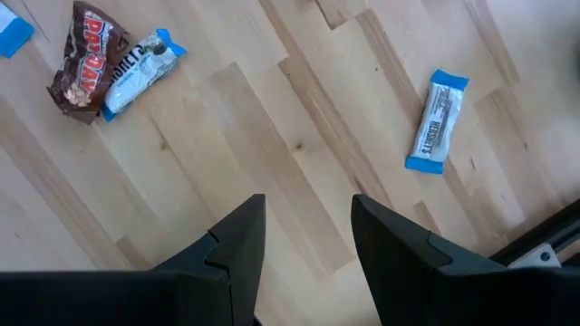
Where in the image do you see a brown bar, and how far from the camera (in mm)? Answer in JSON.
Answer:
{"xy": [86, 58], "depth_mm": 221}

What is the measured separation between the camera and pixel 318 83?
267mm

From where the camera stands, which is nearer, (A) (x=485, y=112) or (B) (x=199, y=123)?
(B) (x=199, y=123)

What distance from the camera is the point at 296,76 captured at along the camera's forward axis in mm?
264

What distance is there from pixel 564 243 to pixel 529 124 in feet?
0.403

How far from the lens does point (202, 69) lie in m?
0.255

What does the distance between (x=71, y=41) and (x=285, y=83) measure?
6.65 inches

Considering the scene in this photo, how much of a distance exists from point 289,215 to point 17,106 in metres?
0.247

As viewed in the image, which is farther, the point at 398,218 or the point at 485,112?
the point at 485,112

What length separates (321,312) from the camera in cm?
29.3

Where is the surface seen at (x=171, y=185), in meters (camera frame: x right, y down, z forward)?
(-0.104, 0.022, 0.263)

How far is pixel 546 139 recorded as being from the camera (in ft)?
0.979

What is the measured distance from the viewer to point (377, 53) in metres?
0.270

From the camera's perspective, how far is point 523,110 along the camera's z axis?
29.2cm

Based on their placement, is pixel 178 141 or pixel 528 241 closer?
pixel 178 141

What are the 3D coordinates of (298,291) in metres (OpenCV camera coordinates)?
(0.010, 0.128, 0.288)

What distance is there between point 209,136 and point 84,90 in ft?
0.327

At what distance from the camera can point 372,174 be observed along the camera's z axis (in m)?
0.282
